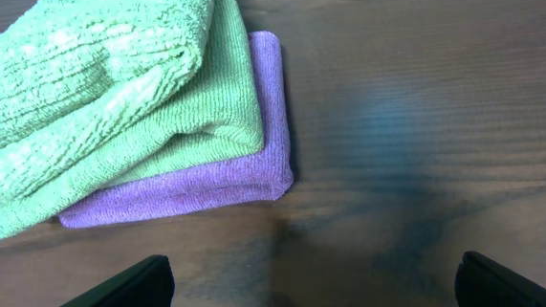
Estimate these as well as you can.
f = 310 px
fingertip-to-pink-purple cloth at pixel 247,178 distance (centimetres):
8.5
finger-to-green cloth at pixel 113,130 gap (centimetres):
10.8
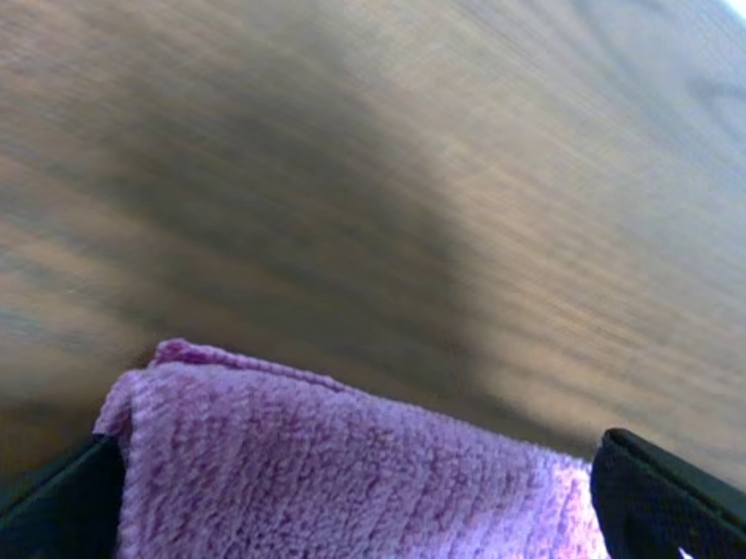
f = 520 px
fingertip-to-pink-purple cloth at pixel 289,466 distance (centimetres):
1.4
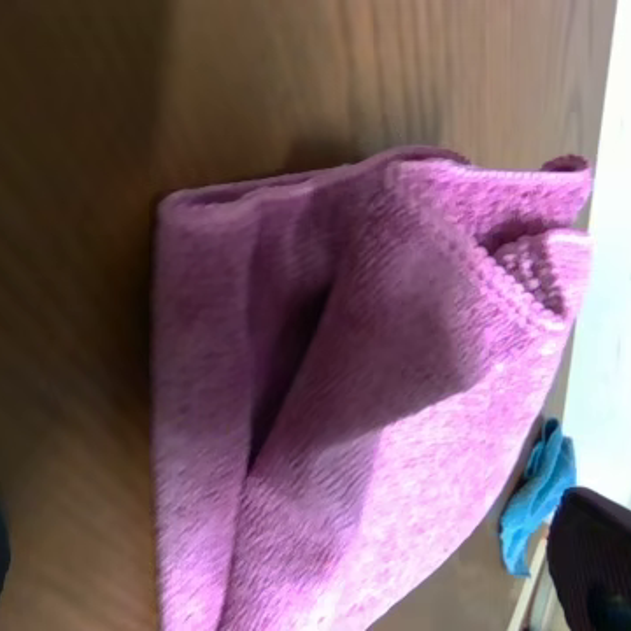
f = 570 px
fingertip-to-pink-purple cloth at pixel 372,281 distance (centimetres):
4.8
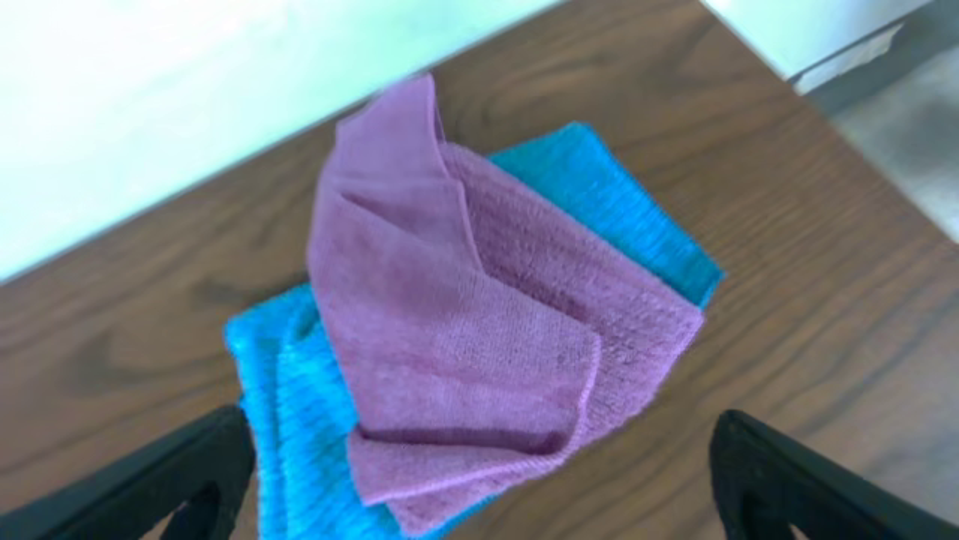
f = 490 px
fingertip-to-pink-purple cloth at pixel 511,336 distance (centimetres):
12.4
